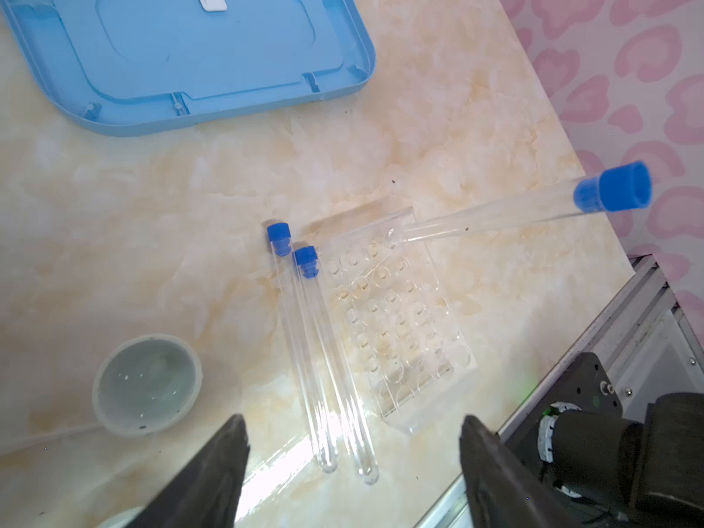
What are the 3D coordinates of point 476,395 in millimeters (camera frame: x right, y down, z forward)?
(109, 108, 259)

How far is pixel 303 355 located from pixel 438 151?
227mm

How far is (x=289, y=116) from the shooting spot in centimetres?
24.4

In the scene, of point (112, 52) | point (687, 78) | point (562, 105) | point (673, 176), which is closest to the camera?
point (112, 52)

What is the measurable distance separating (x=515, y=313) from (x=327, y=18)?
1.047 feet

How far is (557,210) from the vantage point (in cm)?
13.0

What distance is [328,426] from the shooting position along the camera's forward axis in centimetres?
20.7

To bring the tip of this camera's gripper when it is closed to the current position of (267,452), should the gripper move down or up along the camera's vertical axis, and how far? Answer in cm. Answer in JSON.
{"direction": "down", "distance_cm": 6.2}

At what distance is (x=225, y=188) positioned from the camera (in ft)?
0.70

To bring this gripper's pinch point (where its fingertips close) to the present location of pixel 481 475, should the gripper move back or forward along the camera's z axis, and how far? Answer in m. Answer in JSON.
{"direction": "back", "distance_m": 0.018}

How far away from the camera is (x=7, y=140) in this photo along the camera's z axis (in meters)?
0.17

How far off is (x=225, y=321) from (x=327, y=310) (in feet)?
0.23

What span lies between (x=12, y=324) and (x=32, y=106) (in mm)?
122

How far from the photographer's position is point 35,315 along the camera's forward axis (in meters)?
0.16

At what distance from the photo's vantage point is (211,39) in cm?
22.5

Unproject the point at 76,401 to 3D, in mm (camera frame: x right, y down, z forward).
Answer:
(-149, 70, 160)

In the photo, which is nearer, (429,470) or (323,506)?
(323,506)

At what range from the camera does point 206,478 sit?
69 millimetres

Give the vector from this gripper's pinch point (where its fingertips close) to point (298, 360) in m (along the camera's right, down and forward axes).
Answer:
(-0.036, 0.013, 0.114)

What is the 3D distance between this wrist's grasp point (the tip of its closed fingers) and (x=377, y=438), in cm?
14.4

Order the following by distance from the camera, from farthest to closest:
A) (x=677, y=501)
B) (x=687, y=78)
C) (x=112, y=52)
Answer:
1. (x=687, y=78)
2. (x=112, y=52)
3. (x=677, y=501)

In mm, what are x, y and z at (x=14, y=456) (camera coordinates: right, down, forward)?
(-169, 90, 147)

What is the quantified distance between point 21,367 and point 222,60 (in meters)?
0.22

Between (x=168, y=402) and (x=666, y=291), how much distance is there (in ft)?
1.96

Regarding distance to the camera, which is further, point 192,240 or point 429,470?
point 429,470

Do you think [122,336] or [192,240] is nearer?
[122,336]

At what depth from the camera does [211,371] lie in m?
0.19
